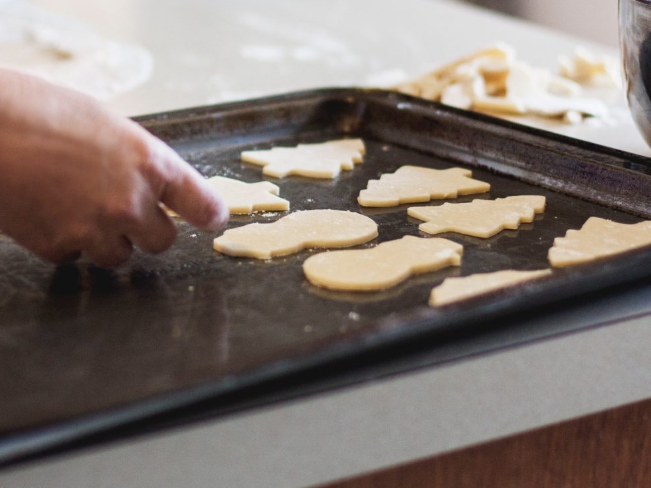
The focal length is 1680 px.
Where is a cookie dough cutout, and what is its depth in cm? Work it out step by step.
Position in the image: (382, 263)
Opposite edges: (305, 276), (462, 249)
Apparent span = sqrt((462 - 305)**2 + (276 - 249)**2) = 159 px
True span ~ 8.0 cm
Distance from the camera = focal length * true span / apparent span = 1680 * 8.0 / 159 = 84.5 cm
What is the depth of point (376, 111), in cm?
109.7
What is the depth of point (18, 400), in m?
0.694
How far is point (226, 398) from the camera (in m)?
0.705
